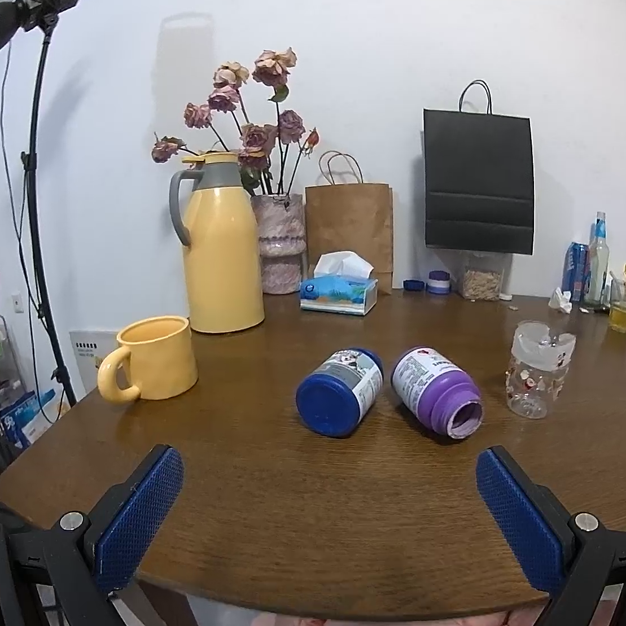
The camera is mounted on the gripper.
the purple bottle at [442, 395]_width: 60 mm
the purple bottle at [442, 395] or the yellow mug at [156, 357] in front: The purple bottle
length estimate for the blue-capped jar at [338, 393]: 96 mm
